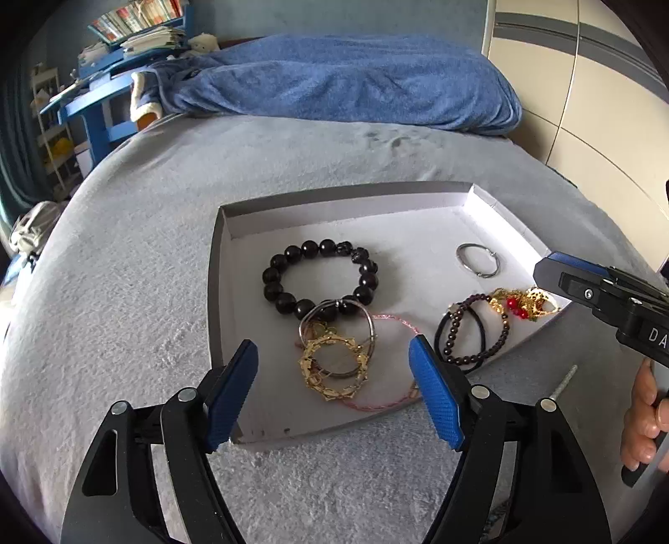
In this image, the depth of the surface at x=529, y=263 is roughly 218 millimetres.
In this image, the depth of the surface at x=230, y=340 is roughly 141 millimetres.
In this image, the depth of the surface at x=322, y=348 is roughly 155 millimetres.
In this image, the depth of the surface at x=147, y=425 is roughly 56 millimetres.
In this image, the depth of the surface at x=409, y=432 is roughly 121 millimetres.
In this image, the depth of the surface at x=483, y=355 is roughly 152 millimetres.
